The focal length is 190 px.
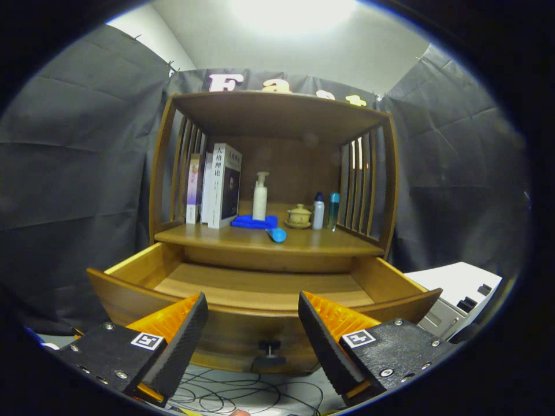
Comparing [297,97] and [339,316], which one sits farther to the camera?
[297,97]

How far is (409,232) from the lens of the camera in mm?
973

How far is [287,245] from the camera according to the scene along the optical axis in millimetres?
402

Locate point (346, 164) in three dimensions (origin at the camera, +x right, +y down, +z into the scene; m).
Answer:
(0.270, -0.192, 0.682)

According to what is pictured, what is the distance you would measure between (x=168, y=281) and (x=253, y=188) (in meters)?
0.48

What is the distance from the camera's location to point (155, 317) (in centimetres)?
8.1

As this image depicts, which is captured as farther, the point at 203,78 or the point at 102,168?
the point at 203,78

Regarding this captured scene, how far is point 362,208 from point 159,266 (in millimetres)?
562

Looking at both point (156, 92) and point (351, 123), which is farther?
point (156, 92)

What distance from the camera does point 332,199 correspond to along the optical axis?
0.63 m

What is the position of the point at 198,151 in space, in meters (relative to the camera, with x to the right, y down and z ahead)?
(-0.261, -0.223, 0.573)

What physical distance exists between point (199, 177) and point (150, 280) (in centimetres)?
36.5

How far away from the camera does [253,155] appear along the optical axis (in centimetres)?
69.2

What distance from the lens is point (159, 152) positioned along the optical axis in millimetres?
329

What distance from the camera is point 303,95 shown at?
360 mm

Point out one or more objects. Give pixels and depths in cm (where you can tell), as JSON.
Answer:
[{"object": "dark knob", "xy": [269, 353]}, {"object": "pulled-out drawer", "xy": [256, 289], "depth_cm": 38.3}, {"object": "white pump bottle", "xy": [260, 197], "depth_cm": 60.2}, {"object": "wooden cabinet", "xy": [274, 173], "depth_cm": 70.4}, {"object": "countertop", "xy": [222, 236], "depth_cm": 42.7}, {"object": "slim teal bottle", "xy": [333, 208], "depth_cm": 63.6}]

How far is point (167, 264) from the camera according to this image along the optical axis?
362 millimetres

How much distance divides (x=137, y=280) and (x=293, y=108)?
1.838 feet
